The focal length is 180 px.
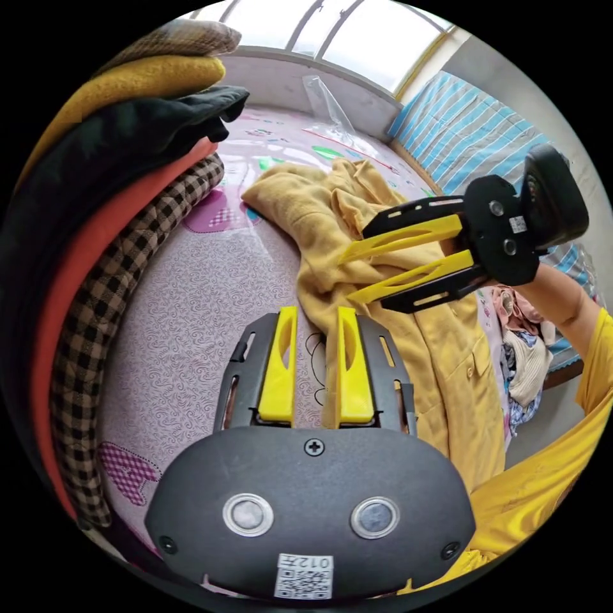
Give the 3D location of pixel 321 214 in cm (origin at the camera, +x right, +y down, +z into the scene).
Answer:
(1.5, -12.7, 21.7)

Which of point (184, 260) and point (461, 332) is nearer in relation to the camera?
point (184, 260)

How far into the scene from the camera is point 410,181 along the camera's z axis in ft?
2.529

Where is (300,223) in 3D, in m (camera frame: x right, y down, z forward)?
(-0.013, -0.115, 0.221)

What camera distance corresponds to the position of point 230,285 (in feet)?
0.682

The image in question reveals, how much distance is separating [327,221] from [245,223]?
133 millimetres

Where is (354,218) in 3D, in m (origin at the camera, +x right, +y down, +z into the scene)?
(0.065, -0.137, 0.242)

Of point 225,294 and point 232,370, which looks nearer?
point 232,370

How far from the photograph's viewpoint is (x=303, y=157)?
431 millimetres

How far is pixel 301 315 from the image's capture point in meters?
0.219

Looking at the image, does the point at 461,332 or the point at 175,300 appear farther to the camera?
the point at 461,332

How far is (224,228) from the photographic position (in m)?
0.237

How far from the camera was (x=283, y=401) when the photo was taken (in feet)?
0.218

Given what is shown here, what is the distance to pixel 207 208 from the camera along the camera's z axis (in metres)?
0.241

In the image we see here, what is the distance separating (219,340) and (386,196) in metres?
0.487

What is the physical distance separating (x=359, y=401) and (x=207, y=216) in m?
0.312

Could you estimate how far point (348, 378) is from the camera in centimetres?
7.5

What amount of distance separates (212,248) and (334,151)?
0.693 m

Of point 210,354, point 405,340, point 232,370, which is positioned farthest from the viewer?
point 405,340

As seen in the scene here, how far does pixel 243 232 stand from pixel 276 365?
9.18 inches

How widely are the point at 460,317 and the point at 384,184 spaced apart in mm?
378

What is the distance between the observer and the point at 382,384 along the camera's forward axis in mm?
72

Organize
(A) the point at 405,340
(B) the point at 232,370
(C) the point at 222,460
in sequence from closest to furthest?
(C) the point at 222,460, (B) the point at 232,370, (A) the point at 405,340
